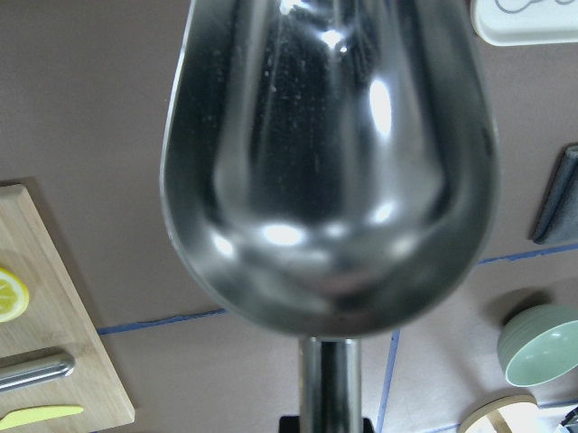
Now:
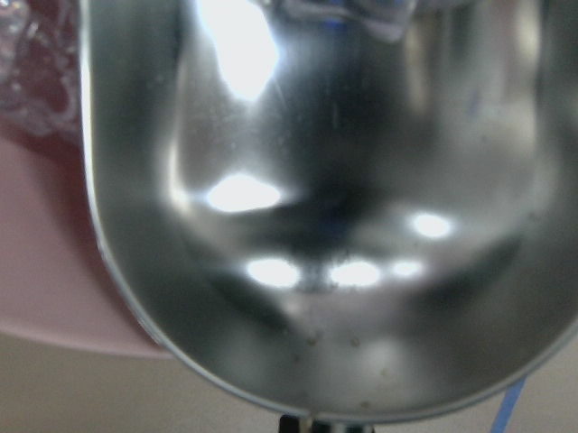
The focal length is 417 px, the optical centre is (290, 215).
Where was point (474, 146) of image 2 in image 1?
out of view
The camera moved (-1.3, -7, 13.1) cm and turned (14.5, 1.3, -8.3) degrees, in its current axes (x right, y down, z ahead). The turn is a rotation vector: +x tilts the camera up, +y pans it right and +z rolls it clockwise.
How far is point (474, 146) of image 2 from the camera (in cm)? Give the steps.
Same point in image 1: out of view, so can't triangulate
Depth ≈ 10.7 cm
